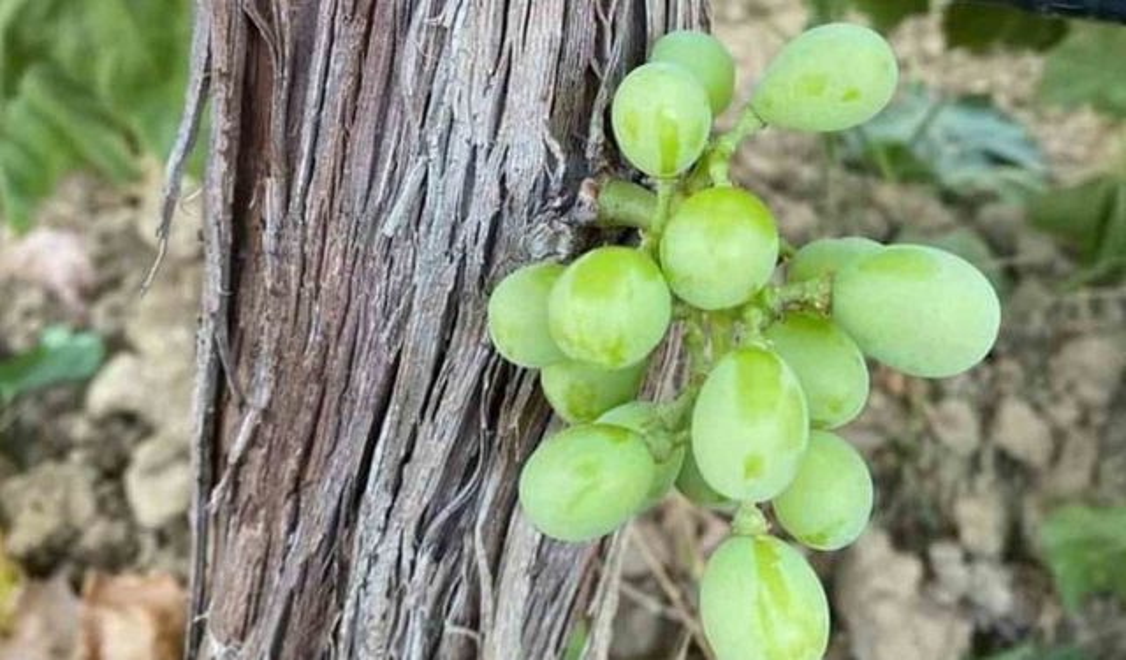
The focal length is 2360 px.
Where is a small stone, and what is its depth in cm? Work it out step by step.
Location: (159, 481)
Opposite edges: (152, 528), (166, 435)
Size in the image = √((166 − 152)² + (528 − 435)²) = 94 px
True size ≈ 2.3 cm
Depth = focal length × true size / size in the image = 2360 × 2.3 / 94 = 57.7 cm
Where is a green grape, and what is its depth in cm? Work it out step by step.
Location: (917, 310)
Opposite edges: (833, 286), (996, 333)
Size in the image = √((996 − 833)² + (333 − 286)²) = 170 px
True size ≈ 2.2 cm
Depth = focal length × true size / size in the image = 2360 × 2.2 / 170 = 30.5 cm
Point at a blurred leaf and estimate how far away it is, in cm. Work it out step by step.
Location: (949, 146)
Opposite edges: (847, 132), (1045, 166)
Size in the image = √((1045 − 847)² + (166 − 132)²) = 201 px
True size ≈ 5.5 cm
Depth = focal length × true size / size in the image = 2360 × 5.5 / 201 = 64.6 cm
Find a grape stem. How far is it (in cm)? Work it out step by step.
Location: (723, 152)
Opposite edges: (692, 190), (755, 113)
Size in the image = √((755 − 692)² + (190 − 113)²) = 99 px
True size ≈ 1.3 cm
Depth = focal length × true size / size in the image = 2360 × 1.3 / 99 = 31.0 cm
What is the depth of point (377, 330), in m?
0.34
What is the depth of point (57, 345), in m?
0.61
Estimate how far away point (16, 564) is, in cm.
57.0
